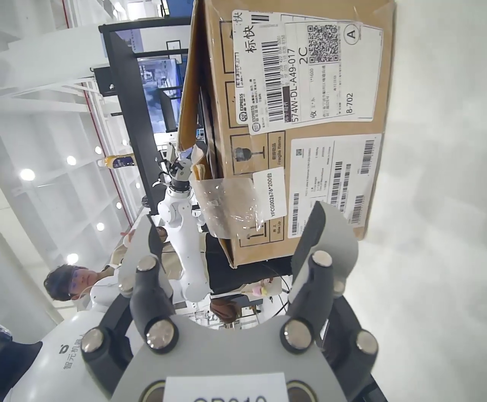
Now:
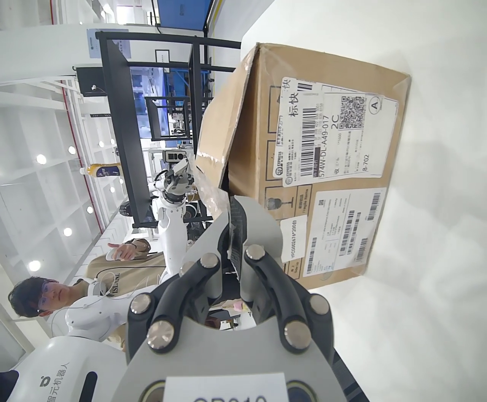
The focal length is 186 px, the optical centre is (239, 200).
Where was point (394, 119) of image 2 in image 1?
[380, 50]
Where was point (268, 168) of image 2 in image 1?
[231, 114]
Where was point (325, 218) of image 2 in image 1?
[307, 171]
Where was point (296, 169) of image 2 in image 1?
[264, 114]
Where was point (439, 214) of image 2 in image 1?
[438, 150]
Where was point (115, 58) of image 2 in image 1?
[121, 51]
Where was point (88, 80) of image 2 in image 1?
[105, 79]
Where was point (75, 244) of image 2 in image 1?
[108, 238]
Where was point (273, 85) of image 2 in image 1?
[222, 20]
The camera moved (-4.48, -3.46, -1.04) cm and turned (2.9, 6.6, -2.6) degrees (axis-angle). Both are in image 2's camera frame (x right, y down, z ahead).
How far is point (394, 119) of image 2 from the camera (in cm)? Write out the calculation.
Match in image 1: (380, 50)
Lens distortion: too large to triangulate
Depth by eye ≈ 17.1 cm
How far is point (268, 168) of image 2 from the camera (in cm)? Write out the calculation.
Match in image 1: (231, 114)
Lens distortion: small
Without the rotation = (231, 114) rotated by (-2.9, -6.6, 2.6) degrees = (213, 124)
Parallax in x = 213 - 268 = -55 px
Pixels from centre = 213 - 239 = -26 px
Depth = (focal length · move right - pixels from centre · move ahead) / parallax = (186 · (-4.48) - (-26) · (-1.04)) / (-55) = (-833.28 - 27.04) / (-55) = -860.32 / (-55) = 15.6 cm
